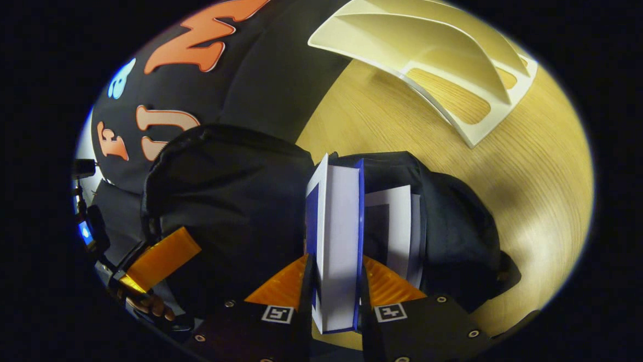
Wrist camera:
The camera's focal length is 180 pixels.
I wonder if the spot at pixel (x=346, y=95) is further away from the camera than the spot at pixel (x=357, y=130). Write 1 for yes and 0 for no. 1
Could you estimate how far the spot at pixel (x=243, y=97) is from the camera (centimeters)? Just the number. 45.4
Depth reading at the spot at pixel (x=461, y=110) (centimeters)? Just the number. 14.7
Find how much deeper the spot at pixel (x=257, y=80) is than the spot at pixel (x=346, y=249) in this image. In centimeters, please. Just the number. 31.2
I'd like to know the distance between the spot at pixel (x=461, y=110) and the spot at pixel (x=243, y=97). In centimeters, please. Just the number. 55.6
